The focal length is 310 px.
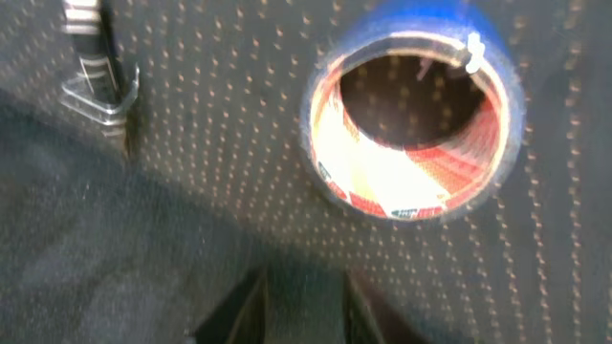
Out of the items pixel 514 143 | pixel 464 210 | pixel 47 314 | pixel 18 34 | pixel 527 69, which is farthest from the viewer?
pixel 18 34

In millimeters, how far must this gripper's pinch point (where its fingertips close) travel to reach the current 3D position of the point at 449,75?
117

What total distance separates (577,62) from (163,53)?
0.228m

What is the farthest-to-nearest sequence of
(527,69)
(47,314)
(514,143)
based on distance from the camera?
(47,314), (514,143), (527,69)

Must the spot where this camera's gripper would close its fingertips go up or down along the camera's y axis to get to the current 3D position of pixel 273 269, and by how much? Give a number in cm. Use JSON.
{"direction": "down", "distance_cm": 5.8}

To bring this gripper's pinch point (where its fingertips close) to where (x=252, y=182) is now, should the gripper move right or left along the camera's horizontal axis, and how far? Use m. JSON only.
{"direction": "left", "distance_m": 0.044}

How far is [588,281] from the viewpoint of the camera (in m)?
0.201

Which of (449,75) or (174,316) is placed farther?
(174,316)

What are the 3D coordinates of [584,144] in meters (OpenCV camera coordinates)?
(0.134, -0.014, 0.148)

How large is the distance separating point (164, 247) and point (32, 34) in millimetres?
203

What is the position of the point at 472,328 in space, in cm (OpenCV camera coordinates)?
(15.6, 14.2, 28.8)

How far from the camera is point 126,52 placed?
224mm

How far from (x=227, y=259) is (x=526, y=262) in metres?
0.235

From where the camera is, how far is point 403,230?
0.238m

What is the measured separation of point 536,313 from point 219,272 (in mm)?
260

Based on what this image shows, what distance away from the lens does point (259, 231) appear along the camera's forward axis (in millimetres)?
310

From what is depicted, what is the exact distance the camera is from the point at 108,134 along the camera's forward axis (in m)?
0.300

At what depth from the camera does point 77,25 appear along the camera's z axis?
0.205m

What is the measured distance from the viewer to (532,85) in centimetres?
14.1

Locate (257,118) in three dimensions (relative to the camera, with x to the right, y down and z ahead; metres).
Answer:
(-0.033, -0.040, 0.220)

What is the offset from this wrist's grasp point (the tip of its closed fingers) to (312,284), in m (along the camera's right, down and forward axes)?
(0.007, 0.072, 0.193)

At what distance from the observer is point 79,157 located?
31.0cm

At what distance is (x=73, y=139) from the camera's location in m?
0.319

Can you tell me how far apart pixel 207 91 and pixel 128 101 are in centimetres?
8.3

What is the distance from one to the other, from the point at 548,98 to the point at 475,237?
10.6 cm

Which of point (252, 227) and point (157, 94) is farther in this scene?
point (252, 227)
